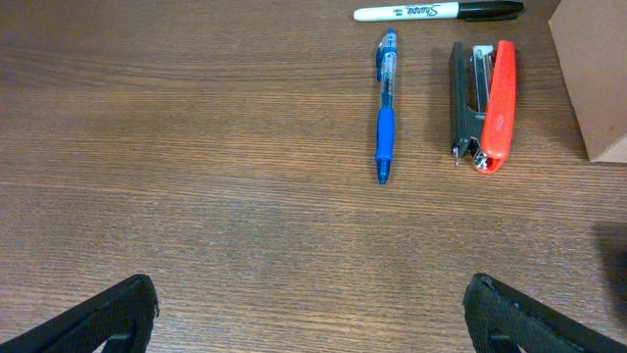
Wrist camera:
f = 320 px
**The spot at x=141, y=115 vs the spot at x=562, y=139: how much deeper into the scene is the first, in cm? Use a full sentence.**
The depth of the spot at x=141, y=115 exceeds that of the spot at x=562, y=139 by 5.7 cm.

**Could you estimate how far the spot at x=35, y=182 is from the camera, in cm? Use a full sentence.**
Along the camera's viewing axis, the spot at x=35, y=182 is 24.5 cm out.

**What is the depth value of the spot at x=498, y=22, in cm? Use a full sentence.**
The range from the camera to the spot at x=498, y=22 is 26.3 cm.

**Check whether the distance from the camera to the spot at x=367, y=169 exceeds 8.8 cm. Reply YES or NO.**
YES

**What's the depth to the spot at x=130, y=171, in cm? Use a full sentence.**
The z-distance from the camera to the spot at x=130, y=171 is 23.8 cm.

**How far is the spot at x=66, y=117 from me, looking through this camera, in cm? Use a full sentence.**
From the viewpoint of this photo, the spot at x=66, y=117 is 27.4 cm away.

**The spot at x=562, y=139 is how far from the spot at x=141, y=115, in cm? Use a full sentence.**
Measured point to point, the spot at x=141, y=115 and the spot at x=562, y=139 are 31.4 cm apart.

**Distance, the spot at x=66, y=117 to the spot at x=498, y=22, in cm? Use a full sentence.**
The distance of the spot at x=66, y=117 from the spot at x=498, y=22 is about 37.8 cm.

